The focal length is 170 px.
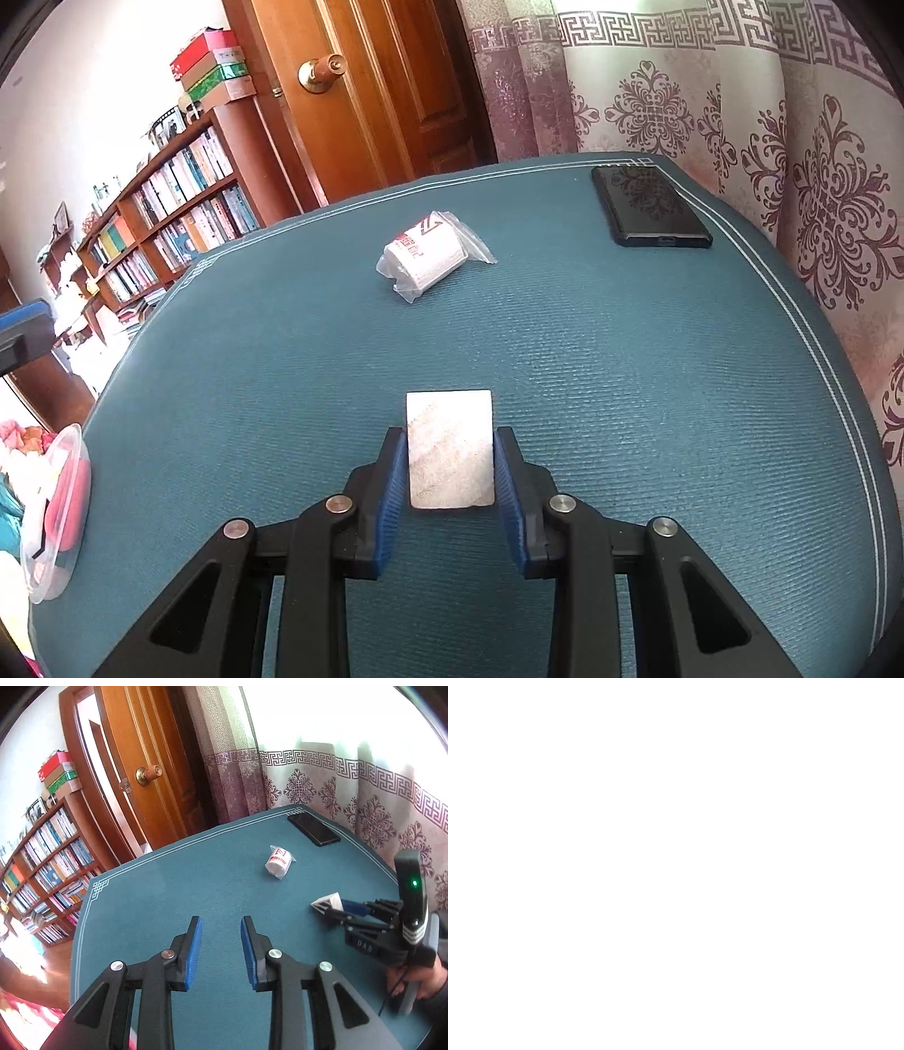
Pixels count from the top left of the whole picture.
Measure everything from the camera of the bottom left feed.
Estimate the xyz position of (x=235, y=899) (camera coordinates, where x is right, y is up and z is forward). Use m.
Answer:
(0.026, -0.039, 0.299)

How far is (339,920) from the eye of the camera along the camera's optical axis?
0.181 metres

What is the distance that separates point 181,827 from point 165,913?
1.761 feet

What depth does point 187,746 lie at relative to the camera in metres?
0.716

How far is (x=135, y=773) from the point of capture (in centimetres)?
44.3

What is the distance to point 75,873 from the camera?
946 millimetres

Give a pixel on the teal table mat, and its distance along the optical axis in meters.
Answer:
[168, 896], 0.342 meters

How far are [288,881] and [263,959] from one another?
249mm

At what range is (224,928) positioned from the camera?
0.865 feet

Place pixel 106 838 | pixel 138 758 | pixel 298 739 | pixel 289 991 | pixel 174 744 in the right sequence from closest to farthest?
pixel 289 991 < pixel 298 739 < pixel 138 758 < pixel 174 744 < pixel 106 838

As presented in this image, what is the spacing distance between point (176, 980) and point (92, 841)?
1.204m

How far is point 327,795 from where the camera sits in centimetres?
41.1

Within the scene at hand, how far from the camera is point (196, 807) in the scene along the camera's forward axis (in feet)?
2.894

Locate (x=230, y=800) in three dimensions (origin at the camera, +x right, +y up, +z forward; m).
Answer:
(0.041, 0.307, 0.636)

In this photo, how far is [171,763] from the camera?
2.052 feet

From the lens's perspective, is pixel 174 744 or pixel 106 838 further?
pixel 106 838

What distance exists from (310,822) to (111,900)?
1.873ft

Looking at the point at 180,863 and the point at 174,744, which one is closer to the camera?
the point at 180,863
